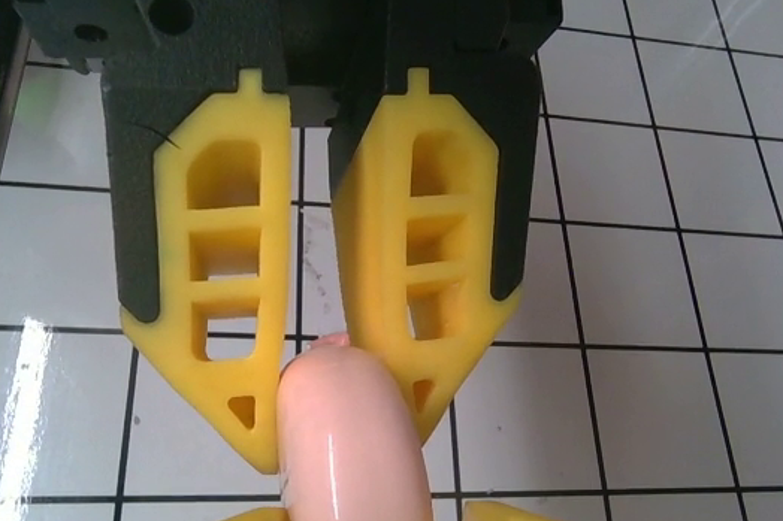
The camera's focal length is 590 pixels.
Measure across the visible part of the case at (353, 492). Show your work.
Real size ≈ 2.1 cm
Edges: (284, 506), (428, 479)
Size in pixels = √((428 − 284)² + (506 − 479)²) = 147 px
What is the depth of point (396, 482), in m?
0.08
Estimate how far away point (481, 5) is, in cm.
9.0
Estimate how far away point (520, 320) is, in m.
0.42
